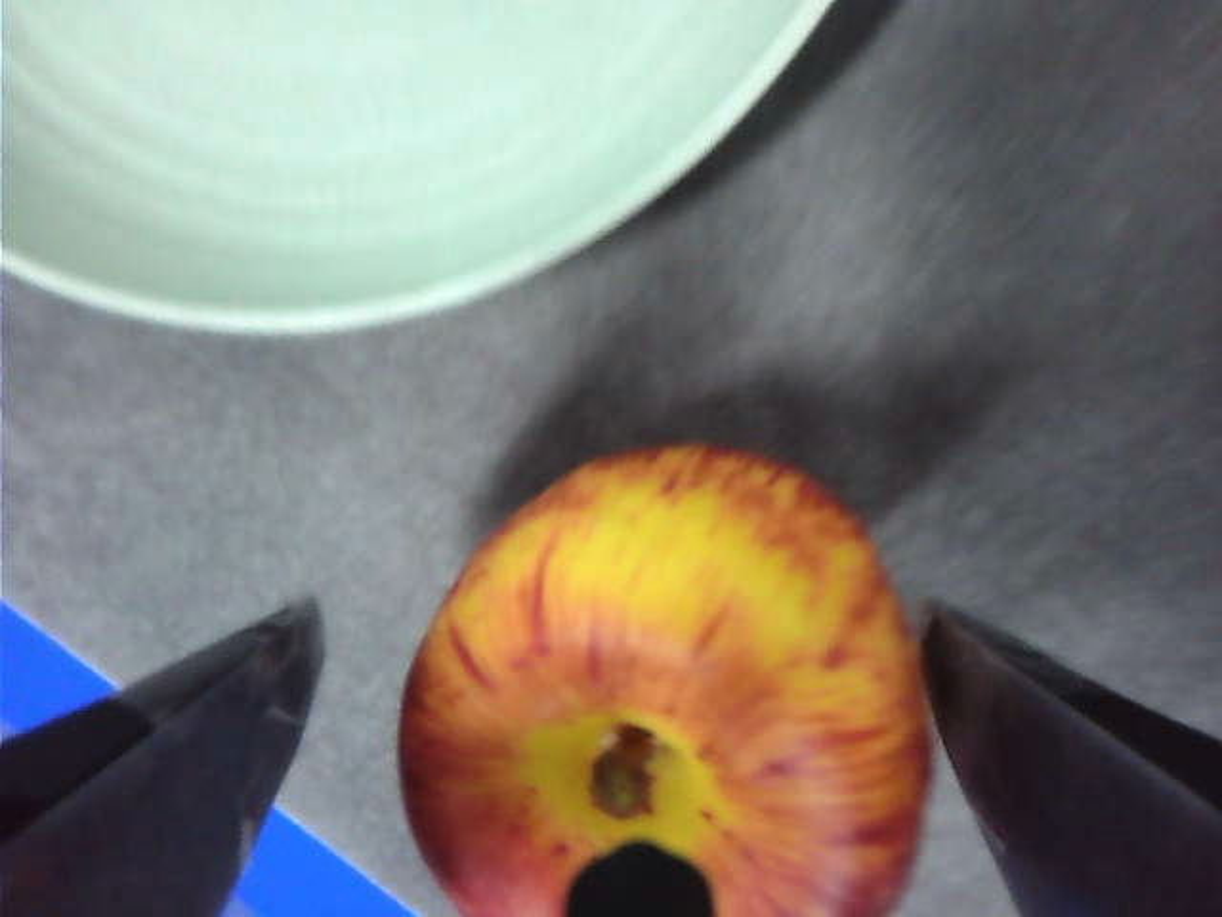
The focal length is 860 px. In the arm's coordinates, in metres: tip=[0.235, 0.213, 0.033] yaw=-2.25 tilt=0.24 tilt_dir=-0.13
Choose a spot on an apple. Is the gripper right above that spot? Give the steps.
Apple: at (669, 663)
Spot straight below the gripper: (625, 622)
Offset right in the picture ≈ 0.009 m
Offset up in the picture ≈ 0.009 m, ignoring height (the point only appears below the landing spot because of the viewpoint)
Picture right, in the arm's axes = (cos(yaw), sin(yaw)) = (cos(-2.25), sin(-2.25)) = (-0.628, -0.778)
Picture up, in the arm's axes = (-sin(yaw), cos(yaw)) = (0.778, -0.628)
Move = offset right × picture right + offset up × picture up = 0.009 × (-0.628, -0.778) + 0.009 × (0.778, -0.628) = (0.001, -0.013) m
Target = tip + move = (0.235, 0.213) + (0.001, -0.013) = (0.236, 0.200) m
Length of the move = √(0.001² + (-0.013)²) = 0.013 m
Lined up (within 0.02 m)? 0.013 < 0.02, so yes
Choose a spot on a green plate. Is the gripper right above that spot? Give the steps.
Green plate: at (226, 163)
Spot straight below the gripper: (625, 622)
Offset right in the picture ≈ -0.073 m
Offset up in the picture ≈ 0.072 m
Picture right, in the arm's axes = (cos(yaw), sin(yaw)) = (cos(-2.25), sin(-2.25)) = (-0.628, -0.778)
Picture up, in the arm's axes = (-sin(yaw), cos(yaw)) = (0.778, -0.628)
Move = offset right × picture right + offset up × picture up = -0.073 × (-0.628, -0.778) + 0.072 × (0.778, -0.628) = (0.102, 0.012) m
Target = tip + move = (0.235, 0.213) + (0.102, 0.012) = (0.337, 0.225) m
Length of the move = √(0.102² + 0.012²) = 0.103 m
Lined up (within 0.02 m)? 0.103 ≥ 0.02, so no
